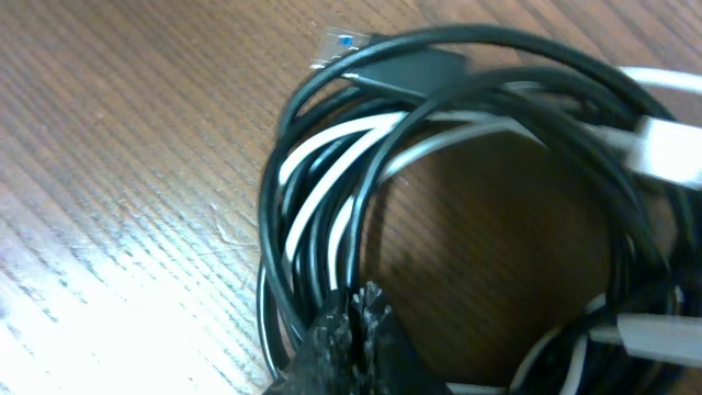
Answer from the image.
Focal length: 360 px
How far is pixel [578, 178] from me, looking through this camera in millimetres? 128
Is pixel [513, 307] in excess of 49 mm from the lens? Return a boolean. true
i need the depth for pixel [183, 215]
In millimetres, please. 111
Find the distance between pixel [578, 338] and the camera. In millimetres, please. 106
What is the distance between pixel [578, 338] and pixel [624, 131], measured point to point in millimetres? 63
Not the pixel distance, the real one: how far is pixel [578, 178] from pixel [183, 215] in millimetres? 137
Let me check the distance from pixel [513, 307] to pixel [456, 254]. In millimetres, please. 26
